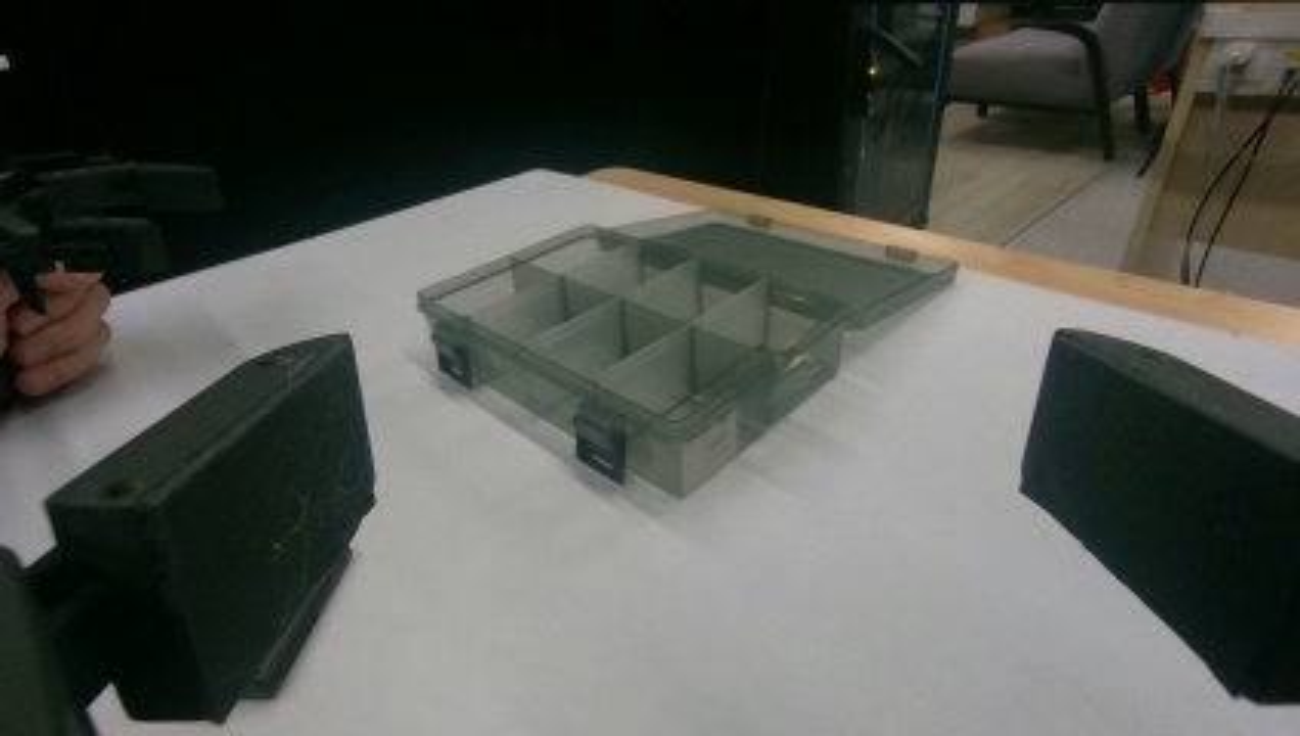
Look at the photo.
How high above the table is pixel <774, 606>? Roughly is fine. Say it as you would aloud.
Zero inches.
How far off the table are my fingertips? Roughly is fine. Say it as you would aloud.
Five inches.
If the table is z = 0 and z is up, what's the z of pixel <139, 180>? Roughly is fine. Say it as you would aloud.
Four inches.
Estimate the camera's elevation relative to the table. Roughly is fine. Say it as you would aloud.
Eight inches.
